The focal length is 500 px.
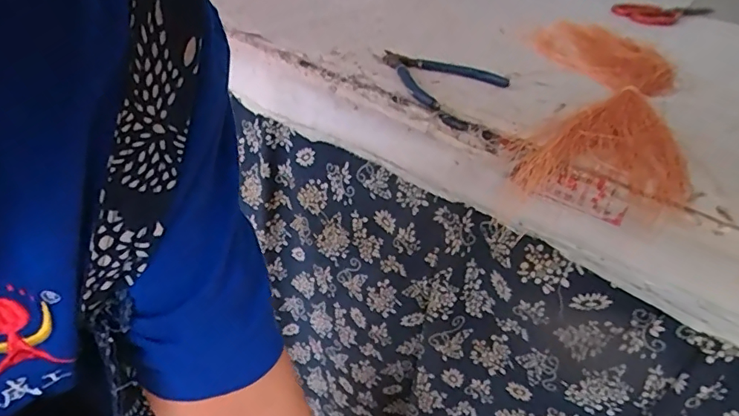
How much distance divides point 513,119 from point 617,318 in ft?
0.705

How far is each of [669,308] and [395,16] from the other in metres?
0.601

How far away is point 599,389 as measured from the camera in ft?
1.658

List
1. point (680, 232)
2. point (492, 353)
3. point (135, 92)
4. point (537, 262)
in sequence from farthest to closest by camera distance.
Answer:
1. point (492, 353)
2. point (537, 262)
3. point (680, 232)
4. point (135, 92)

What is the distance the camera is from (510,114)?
1.631 ft

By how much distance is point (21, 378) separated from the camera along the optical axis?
22.3cm

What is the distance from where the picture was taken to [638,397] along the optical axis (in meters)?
0.478

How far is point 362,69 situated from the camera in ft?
1.857

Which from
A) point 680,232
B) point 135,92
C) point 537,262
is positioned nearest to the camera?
point 135,92

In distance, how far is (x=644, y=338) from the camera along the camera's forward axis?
0.453m

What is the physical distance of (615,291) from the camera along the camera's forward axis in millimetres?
453

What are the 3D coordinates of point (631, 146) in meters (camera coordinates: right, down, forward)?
(0.240, -0.056, 0.455)

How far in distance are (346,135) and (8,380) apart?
411mm

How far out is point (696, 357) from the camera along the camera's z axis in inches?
16.74

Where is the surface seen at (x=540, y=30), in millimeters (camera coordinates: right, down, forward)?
(256, -267, 743)

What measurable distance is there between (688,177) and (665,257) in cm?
7.2

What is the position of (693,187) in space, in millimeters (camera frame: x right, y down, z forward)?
(268, -17, 410)

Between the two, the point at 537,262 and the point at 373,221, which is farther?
the point at 373,221

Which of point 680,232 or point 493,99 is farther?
point 493,99

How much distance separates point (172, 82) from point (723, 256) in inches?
16.14

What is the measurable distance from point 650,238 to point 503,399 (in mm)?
303

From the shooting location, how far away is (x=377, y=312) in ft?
2.214

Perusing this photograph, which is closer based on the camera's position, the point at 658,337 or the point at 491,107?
the point at 658,337
